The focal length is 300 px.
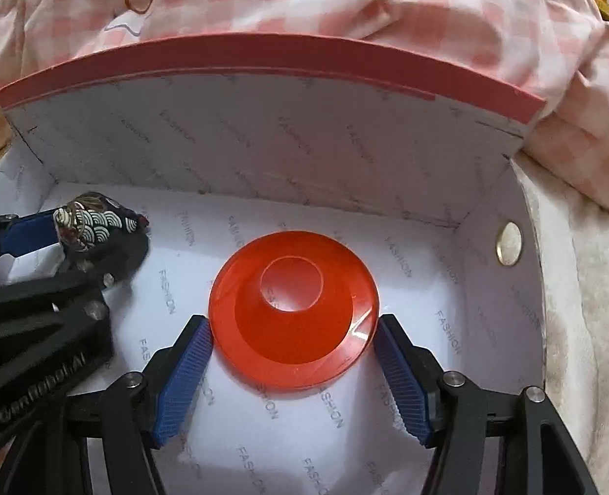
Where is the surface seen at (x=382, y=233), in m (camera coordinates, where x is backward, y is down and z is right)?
(-0.149, -0.007, 0.039)

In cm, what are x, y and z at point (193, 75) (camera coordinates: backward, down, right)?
(-9.5, -6.6, -4.2)

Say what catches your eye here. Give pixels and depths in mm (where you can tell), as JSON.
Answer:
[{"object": "beige towel", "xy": [588, 305]}, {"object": "orange cone-shaped disc", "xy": [293, 307], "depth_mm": 113}, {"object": "round metal snap", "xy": [508, 244], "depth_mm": 103}]

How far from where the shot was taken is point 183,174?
151 mm

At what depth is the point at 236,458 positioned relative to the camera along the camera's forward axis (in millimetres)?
99

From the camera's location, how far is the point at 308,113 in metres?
0.108

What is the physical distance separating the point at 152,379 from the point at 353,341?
0.074 metres

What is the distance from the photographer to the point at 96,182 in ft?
0.537

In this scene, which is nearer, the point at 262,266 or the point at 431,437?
the point at 431,437

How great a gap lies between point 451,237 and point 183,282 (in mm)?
140

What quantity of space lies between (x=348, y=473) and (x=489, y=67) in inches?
8.50

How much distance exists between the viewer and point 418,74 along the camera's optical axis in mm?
82

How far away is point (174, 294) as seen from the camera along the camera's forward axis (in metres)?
0.131

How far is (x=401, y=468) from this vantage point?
0.098 metres

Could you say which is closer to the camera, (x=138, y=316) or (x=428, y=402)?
(x=428, y=402)

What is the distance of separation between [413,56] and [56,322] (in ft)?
0.432

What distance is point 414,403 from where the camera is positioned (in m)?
0.074
